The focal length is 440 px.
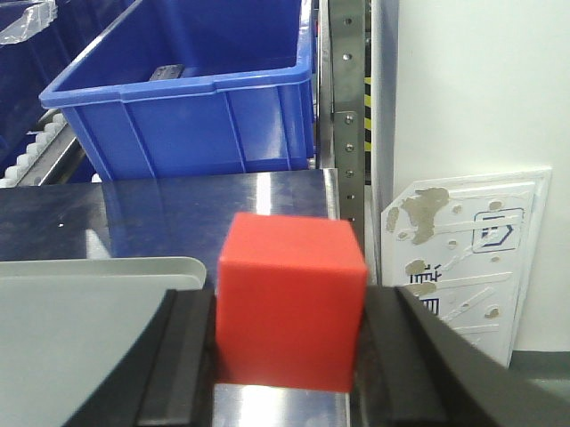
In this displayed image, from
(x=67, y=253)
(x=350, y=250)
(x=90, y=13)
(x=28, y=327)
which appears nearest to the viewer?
(x=350, y=250)

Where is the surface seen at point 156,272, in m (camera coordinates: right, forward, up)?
(-0.126, 0.438, -0.073)

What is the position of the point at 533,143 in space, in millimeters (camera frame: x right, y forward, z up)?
(445, 790, 99)

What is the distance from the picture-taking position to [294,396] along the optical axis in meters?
0.326

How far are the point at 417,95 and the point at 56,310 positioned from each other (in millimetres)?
638

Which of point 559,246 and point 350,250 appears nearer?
point 350,250

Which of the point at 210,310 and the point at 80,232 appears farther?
the point at 80,232

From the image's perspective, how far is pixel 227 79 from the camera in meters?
0.527

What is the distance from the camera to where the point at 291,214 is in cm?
51.0

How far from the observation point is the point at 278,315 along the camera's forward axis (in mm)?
100

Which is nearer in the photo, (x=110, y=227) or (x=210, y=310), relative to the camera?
(x=210, y=310)

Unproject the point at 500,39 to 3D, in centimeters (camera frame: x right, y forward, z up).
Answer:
(34.5, 70.5, 25.4)

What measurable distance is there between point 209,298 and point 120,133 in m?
0.541

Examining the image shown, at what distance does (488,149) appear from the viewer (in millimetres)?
803

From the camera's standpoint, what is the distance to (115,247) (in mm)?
498

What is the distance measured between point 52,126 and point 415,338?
91.9cm

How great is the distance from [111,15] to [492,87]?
0.958 m

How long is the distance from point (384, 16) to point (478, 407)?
854 mm

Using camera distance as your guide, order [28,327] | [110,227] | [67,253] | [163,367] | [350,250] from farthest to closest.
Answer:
[110,227] → [67,253] → [28,327] → [350,250] → [163,367]

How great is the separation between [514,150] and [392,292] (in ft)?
2.615

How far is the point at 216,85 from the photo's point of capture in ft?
1.744

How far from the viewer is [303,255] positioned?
0.101m

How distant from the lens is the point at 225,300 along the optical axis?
0.099 m
